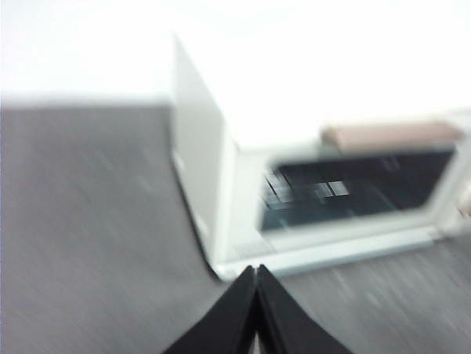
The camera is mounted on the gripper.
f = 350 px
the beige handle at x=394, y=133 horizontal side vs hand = Right
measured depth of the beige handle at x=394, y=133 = 11.7 inches
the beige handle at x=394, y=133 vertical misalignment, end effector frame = Up: 0.4 inches
